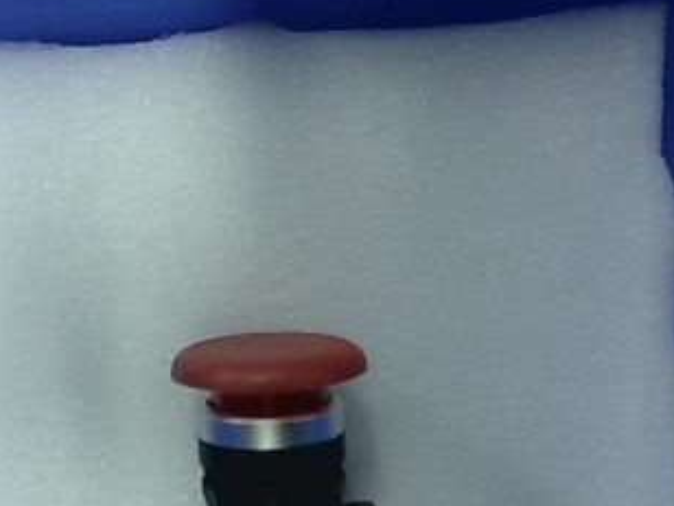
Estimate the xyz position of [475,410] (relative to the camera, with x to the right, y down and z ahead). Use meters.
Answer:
(0.030, 0.034, 0.223)

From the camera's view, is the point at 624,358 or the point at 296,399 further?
the point at 624,358

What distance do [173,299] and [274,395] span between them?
4.1cm

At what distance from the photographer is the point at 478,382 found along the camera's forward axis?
0.733 ft

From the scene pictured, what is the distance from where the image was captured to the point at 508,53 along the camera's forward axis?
22.2 cm

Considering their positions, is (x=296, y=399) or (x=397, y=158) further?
(x=397, y=158)

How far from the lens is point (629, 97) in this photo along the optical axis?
0.733 feet

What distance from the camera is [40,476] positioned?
21.6cm

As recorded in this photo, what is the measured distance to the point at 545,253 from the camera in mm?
224

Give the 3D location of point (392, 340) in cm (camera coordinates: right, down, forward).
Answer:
(1.2, 1.9, 22.2)

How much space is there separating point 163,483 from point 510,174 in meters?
0.100

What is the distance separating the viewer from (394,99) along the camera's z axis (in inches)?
8.69

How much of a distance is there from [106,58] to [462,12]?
77 mm

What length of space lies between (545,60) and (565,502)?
0.311ft

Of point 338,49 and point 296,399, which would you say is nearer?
point 296,399

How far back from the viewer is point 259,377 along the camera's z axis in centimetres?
18.4

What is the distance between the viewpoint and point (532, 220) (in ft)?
0.732

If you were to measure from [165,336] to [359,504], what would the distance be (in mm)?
55

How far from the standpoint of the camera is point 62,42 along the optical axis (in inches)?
8.61

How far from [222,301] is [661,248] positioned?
0.093 meters

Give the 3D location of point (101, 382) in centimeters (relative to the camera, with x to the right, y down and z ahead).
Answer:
(-5.1, 2.8, 21.7)
